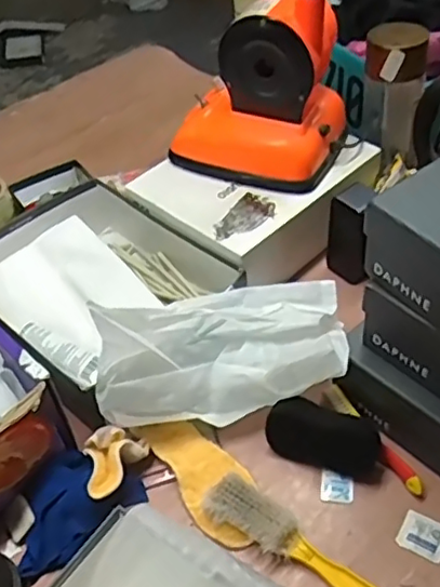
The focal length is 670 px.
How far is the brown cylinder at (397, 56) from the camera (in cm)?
91.6
